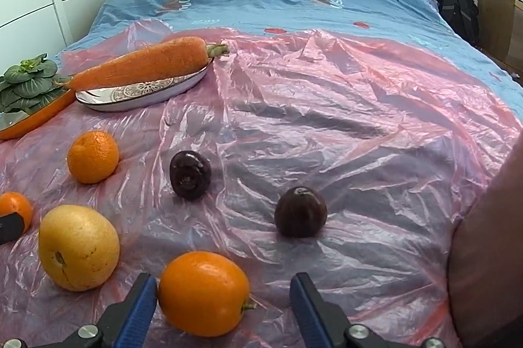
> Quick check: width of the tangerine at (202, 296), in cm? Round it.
Just about 4 centimetres.
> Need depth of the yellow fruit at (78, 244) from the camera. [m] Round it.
Close to 0.12 metres.
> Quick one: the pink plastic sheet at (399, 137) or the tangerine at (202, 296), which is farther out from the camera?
That's the pink plastic sheet.
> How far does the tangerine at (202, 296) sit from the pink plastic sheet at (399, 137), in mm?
That's roughly 167 millimetres.
